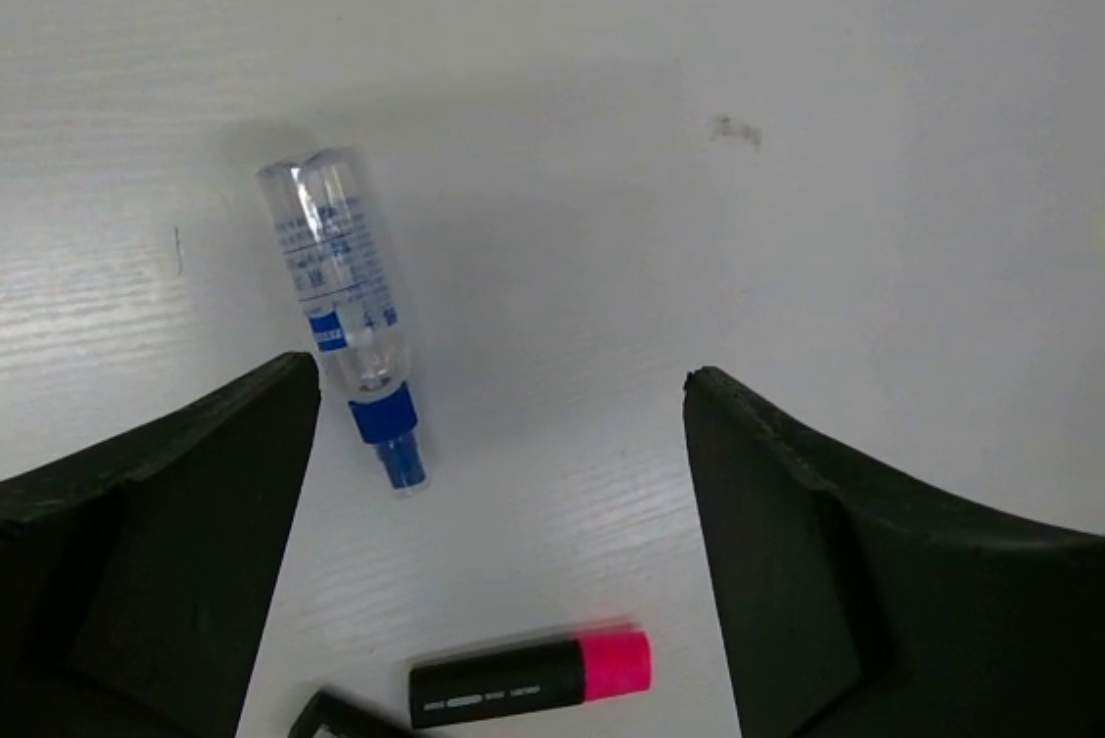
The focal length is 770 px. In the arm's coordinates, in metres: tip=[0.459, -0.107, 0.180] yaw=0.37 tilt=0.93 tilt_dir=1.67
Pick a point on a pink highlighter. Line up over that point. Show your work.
Pink highlighter: pixel (599, 664)
Going straight down, the gripper lands at: (384, 334)
Gap right in the picture ~ 0.094 m
Gap up in the picture ~ -0.144 m
Picture right, in the arm's axes = (cos(yaw), sin(yaw)) = (cos(0.37), sin(0.37)) = (0.932, 0.362)
Picture up, in the arm's axes = (-sin(yaw), cos(yaw)) = (-0.362, 0.932)
Move = gap right * picture right + gap up * picture up = 0.094 * (0.932, 0.362) + (-0.144) * (-0.362, 0.932) = (0.140, -0.100) m
Goal = tip + move = (0.459, -0.107) + (0.140, -0.100) = (0.599, -0.207) m
Distance to move = sqrt(0.140**2 + (-0.100)**2) = 0.172 m
Lined up to begin with (within 0.02 m)? 0.172 >= 0.02, so no
